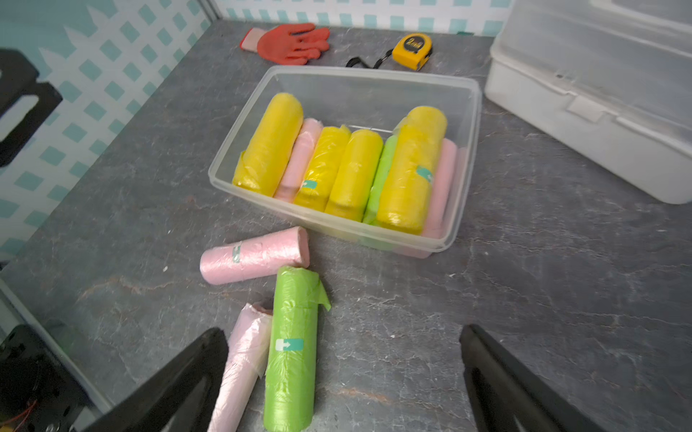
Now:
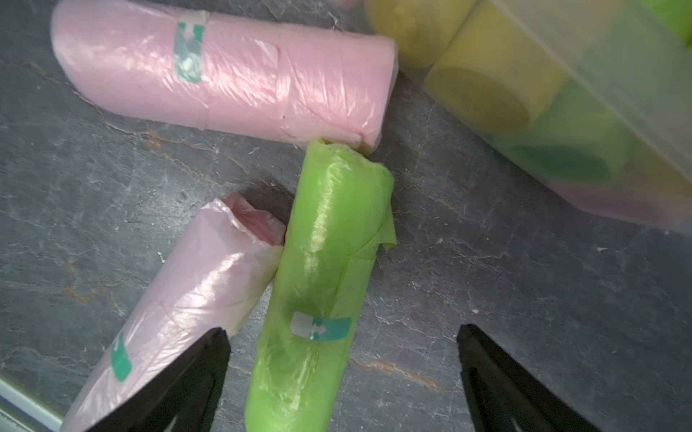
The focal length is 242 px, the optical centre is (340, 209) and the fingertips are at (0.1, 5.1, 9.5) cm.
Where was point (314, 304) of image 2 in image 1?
[283, 332]
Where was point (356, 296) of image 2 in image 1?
[304, 326]
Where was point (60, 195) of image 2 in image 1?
[189, 331]
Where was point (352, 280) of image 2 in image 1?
[300, 318]
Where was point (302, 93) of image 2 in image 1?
[270, 253]
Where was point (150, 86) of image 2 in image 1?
[225, 269]
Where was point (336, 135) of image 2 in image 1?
[285, 263]
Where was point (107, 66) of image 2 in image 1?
[213, 267]
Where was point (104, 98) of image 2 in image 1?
[212, 279]
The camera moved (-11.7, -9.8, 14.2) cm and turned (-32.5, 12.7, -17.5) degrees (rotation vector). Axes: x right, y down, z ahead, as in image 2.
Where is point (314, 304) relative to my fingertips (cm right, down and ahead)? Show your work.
Match in image 1: (283, 332)
Lens distortion: small, but non-square pixels can throw off triangulation
Depth ≈ 10.9 cm
Right of the camera ≈ -1.2 cm
Down from the camera ≈ 4.0 cm
From the fingertips = (right, down, depth) - fingertips = (-1.2, 4.0, 10.9) - (0.1, 5.1, 9.5) = (-1.3, -1.1, 1.4) cm
If I closed now, would that point be between the fingertips? no
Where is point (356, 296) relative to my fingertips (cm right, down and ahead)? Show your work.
Match in image 1: (304, 326)
Lens distortion: small
Corrected for the turn = (304, 326) rotated by (32.5, -12.7, 17.5) degrees = (239, 161)
Parallax in y = 161 - 296 = -135 px
Pixels from centre = 161 - 209 = -48 px
Depth = (focal length · move down - pixels from centre · move ahead) / parallax = (242 · (-9.8) - (-48) · 14.2) / (-135) = (-2371.6 - (-681.6)) / (-135) = -1690 / (-135) = 12.5 cm
Right of the camera ≈ 0.8 cm
Down from the camera ≈ 4.2 cm
From the fingertips = (right, down, depth) - fingertips = (0.8, 4.2, 12.5) - (0.1, 5.1, 9.5) = (0.7, -0.9, 3.0) cm
If I closed now, would that point be between the fingertips? no
